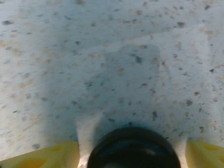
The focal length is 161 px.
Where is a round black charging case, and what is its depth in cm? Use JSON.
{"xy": [134, 157], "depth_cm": 7.3}
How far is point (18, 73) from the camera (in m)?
0.087
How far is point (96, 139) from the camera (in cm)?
9.3
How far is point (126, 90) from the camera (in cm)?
8.8
